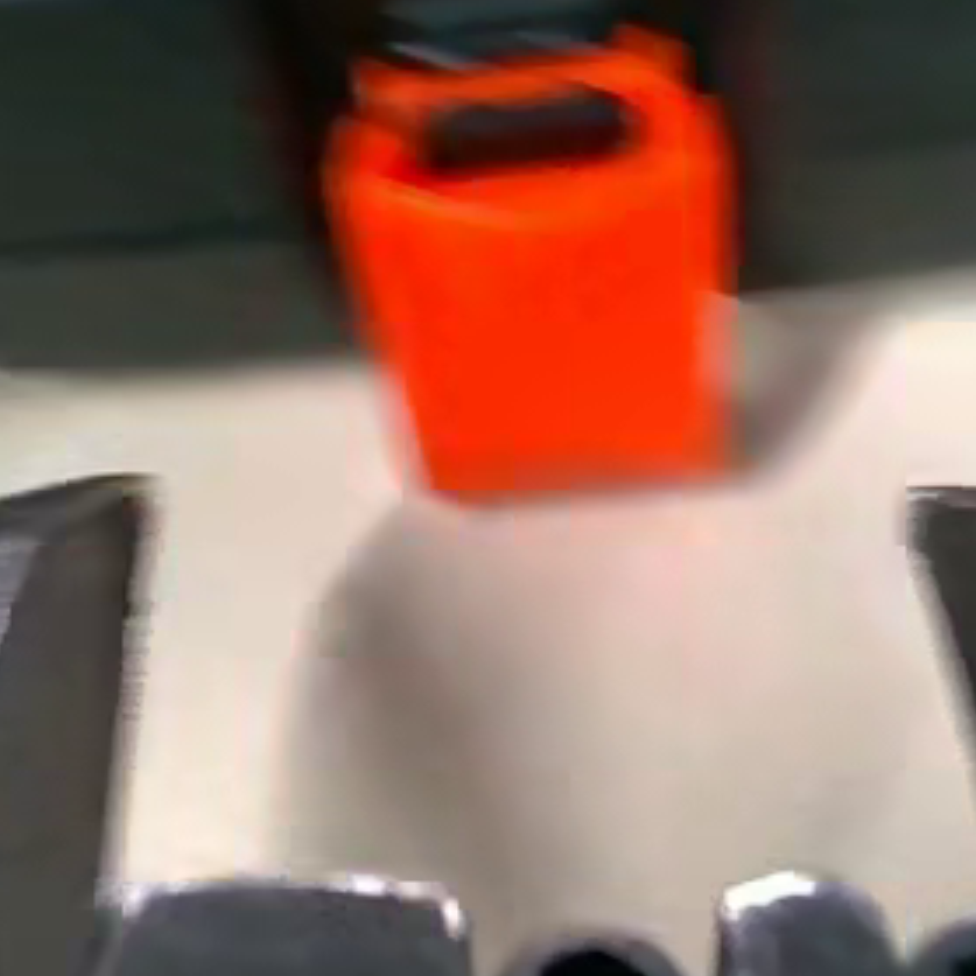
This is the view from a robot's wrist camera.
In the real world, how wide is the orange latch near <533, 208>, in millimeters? 30mm
